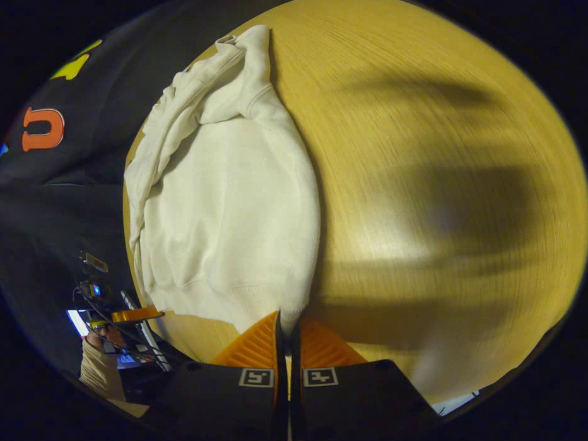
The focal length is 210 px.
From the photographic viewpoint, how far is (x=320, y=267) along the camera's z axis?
0.120 m

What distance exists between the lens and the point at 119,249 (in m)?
0.832

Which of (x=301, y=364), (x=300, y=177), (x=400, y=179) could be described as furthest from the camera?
(x=300, y=177)

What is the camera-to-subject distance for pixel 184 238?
203 mm

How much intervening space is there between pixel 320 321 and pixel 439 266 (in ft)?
0.277

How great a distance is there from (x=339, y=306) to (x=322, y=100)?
155 millimetres

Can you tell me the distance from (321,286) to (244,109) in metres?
0.152

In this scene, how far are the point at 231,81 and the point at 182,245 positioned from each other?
0.704 ft

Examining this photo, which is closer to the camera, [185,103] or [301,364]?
[301,364]

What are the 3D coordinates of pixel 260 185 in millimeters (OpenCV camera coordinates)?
(-23, -28, 140)

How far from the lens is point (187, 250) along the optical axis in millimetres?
187

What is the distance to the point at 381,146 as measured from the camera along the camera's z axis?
0.321 ft

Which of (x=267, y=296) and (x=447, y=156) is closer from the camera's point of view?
(x=447, y=156)

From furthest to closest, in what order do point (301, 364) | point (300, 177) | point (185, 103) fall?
1. point (185, 103)
2. point (300, 177)
3. point (301, 364)

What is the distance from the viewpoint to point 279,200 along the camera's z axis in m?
0.132

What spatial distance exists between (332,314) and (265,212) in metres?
0.089

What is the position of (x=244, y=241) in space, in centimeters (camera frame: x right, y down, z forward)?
(-3.6, 1.7, 14.2)

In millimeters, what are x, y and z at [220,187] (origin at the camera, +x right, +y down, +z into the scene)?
(-64, -33, 167)

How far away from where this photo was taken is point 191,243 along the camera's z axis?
18.1cm

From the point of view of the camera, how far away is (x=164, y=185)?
24.8cm

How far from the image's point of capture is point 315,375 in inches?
2.24

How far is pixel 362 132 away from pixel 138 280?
488 millimetres

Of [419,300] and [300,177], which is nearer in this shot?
[419,300]
